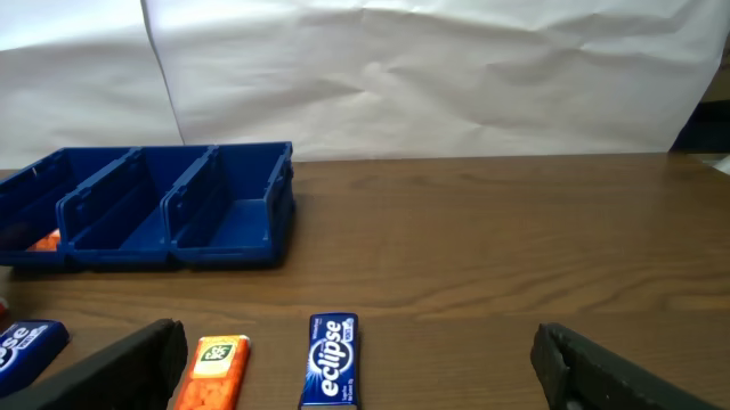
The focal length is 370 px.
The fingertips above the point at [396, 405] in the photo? yes
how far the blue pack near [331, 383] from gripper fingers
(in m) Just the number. 0.170
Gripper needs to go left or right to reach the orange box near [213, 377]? left
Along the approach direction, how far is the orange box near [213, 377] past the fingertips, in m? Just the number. 0.096
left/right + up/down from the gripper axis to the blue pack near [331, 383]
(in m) left 0.023 / down 0.144
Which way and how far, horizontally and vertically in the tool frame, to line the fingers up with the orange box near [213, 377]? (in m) left 0.106 / down 0.152
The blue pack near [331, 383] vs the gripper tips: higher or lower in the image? lower
